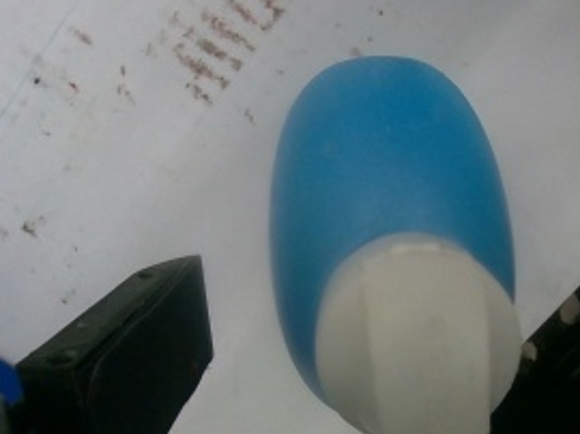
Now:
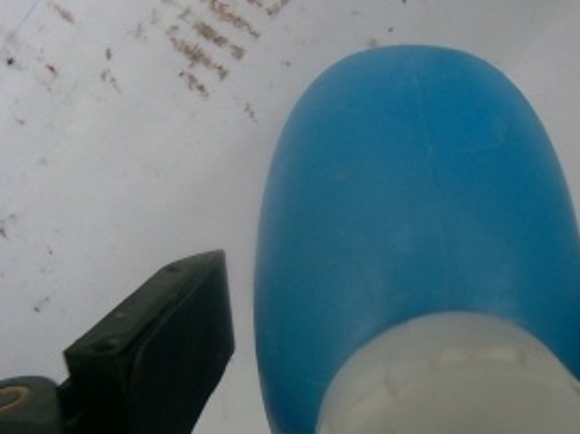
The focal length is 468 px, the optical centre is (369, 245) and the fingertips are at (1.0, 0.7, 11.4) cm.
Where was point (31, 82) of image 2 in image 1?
[55, 98]
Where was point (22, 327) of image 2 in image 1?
[51, 318]
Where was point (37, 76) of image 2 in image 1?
[61, 93]
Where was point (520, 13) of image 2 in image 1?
[482, 19]
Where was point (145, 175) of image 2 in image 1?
[158, 176]
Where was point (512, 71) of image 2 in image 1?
[478, 71]
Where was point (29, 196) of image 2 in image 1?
[55, 199]
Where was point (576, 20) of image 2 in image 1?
[531, 23]
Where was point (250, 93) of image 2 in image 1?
[249, 100]
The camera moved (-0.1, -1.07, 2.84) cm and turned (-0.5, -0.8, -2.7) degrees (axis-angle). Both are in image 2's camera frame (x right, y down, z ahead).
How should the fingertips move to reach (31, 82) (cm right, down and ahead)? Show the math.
Same point in image 1: (55, 98)
Lens distortion: small
Corrected for the turn = (55, 98) rotated by (0.5, 0.8, 2.7) degrees = (71, 80)
Shift in x = 71 − 31 = 40 px
Pixels from centre = 71 − 369 = -298 px
Depth = (focal length × move right − pixels from centre × move ahead) / shift = (468 × (-0.1) − (-298) × 2.84) / 40 = (-46.8 − (-846.32)) / 40 = 799.52 / 40 = 20.0 cm
Right of the camera ≈ -14.7 cm
Down from the camera ≈ -7.1 cm
From the fingertips = (right, down, depth) − fingertips = (-14.7, -7.1, 20.0) − (1.0, 0.7, 11.4) = (-15.7, -7.8, 8.6) cm
Is that point where the fingertips would close? no
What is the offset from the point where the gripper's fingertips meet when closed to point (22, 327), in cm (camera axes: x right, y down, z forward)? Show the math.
Same point in image 1: (51, 318)
Lens distortion: small
Corrected for the turn = (51, 318) rotated by (0.5, 0.8, 2.7) degrees = (58, 298)
Shift in x = 58 − 22 = 36 px
Pixels from centre = 58 − 369 = -311 px
Depth = (focal length × move right − pixels from centre × move ahead) / shift = (468 × (-0.1) − (-311) × 2.84) / 36 = (-46.8 − (-883.24)) / 36 = 836.44 / 36 = 23.2 cm
Right of the camera ≈ -17.4 cm
Down from the camera ≈ 4.1 cm
From the fingertips = (right, down, depth) − fingertips = (-17.4, 4.1, 23.2) − (1.0, 0.7, 11.4) = (-18.4, 3.4, 11.8) cm
Is that point where the fingertips would close? no
